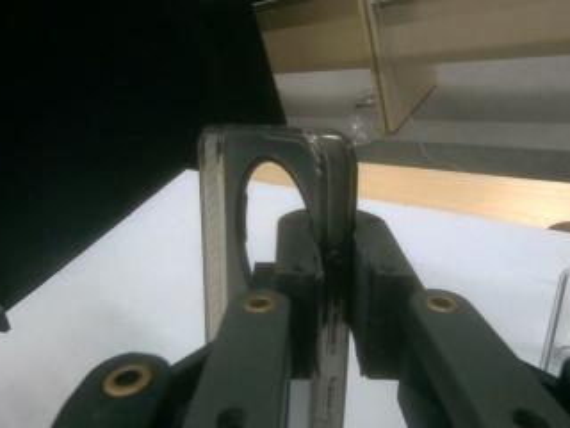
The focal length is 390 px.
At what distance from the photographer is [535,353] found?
257 millimetres

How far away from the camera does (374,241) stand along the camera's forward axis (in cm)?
8.9

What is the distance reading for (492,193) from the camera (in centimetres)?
41.5

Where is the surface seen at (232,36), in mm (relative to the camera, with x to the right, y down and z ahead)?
(-186, -630, 1375)

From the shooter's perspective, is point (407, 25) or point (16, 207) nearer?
point (16, 207)

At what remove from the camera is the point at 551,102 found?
169.9cm

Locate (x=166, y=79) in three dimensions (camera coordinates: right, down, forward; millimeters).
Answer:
(-409, -466, 1346)

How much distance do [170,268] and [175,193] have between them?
18.1 centimetres

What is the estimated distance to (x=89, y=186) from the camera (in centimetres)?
112.2

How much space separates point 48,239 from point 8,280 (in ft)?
0.44

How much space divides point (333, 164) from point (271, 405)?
0.194 ft

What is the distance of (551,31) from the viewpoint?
1.31m

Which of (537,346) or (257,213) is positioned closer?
(537,346)

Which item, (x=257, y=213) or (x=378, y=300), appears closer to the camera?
(x=378, y=300)

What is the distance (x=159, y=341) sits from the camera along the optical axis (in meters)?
0.37

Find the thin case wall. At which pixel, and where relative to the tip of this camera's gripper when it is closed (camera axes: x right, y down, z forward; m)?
(333, 222), offset (0.001, -0.005, -0.018)

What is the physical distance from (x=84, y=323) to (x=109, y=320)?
0.03 metres

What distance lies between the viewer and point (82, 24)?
1.09 metres
